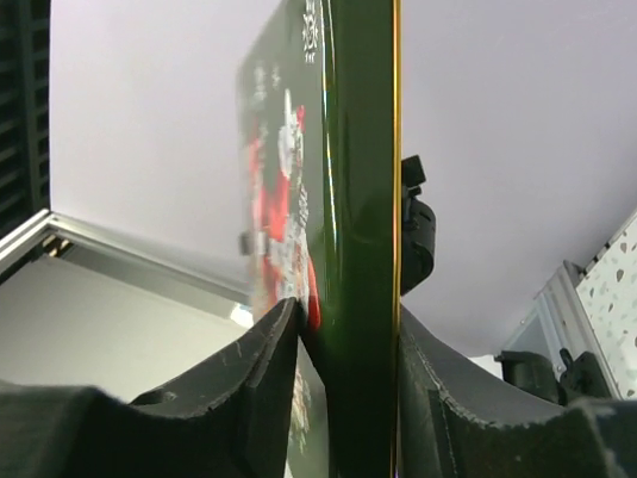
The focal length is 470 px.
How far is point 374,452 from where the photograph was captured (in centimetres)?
11.8

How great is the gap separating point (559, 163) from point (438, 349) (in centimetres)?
70.2

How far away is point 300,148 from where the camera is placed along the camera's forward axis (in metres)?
0.14

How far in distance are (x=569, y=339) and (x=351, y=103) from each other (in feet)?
2.39

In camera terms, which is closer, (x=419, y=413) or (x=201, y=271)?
(x=419, y=413)

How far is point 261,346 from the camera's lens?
0.10 meters

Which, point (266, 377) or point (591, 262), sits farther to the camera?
point (591, 262)

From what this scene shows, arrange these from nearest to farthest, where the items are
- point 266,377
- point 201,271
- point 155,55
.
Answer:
point 266,377 < point 155,55 < point 201,271

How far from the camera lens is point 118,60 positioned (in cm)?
74.2

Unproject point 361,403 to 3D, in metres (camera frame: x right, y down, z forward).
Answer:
(0.011, 0.042, 0.117)

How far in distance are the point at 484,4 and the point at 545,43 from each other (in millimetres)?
99

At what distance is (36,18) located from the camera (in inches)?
119.47

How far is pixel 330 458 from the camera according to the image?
0.404 feet

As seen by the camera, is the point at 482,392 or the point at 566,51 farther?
the point at 566,51

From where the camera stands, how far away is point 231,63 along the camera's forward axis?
710mm

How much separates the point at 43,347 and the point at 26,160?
1.83m

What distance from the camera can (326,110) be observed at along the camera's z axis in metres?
0.11

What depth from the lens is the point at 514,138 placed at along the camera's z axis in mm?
687

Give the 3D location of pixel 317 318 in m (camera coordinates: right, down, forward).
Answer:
(0.000, 0.021, 0.125)

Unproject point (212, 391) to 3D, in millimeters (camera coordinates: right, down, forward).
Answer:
(-17, 24, 75)

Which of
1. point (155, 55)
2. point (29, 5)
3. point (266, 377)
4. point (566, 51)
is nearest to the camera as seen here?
point (266, 377)

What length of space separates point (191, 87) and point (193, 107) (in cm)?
3.2

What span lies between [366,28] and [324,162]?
0.102ft
